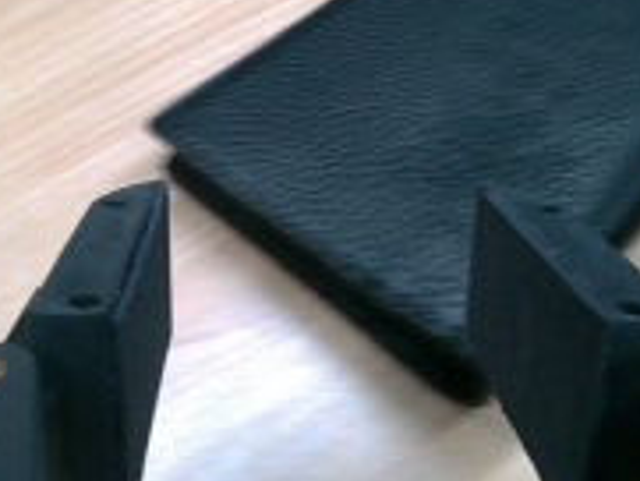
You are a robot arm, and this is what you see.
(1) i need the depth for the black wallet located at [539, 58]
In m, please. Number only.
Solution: 0.188
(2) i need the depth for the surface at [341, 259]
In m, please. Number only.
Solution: 0.154
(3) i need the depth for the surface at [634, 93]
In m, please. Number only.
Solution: 0.180
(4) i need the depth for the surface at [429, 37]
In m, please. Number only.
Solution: 0.195
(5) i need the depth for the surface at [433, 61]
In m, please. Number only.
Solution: 0.189
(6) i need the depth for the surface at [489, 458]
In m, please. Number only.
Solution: 0.140
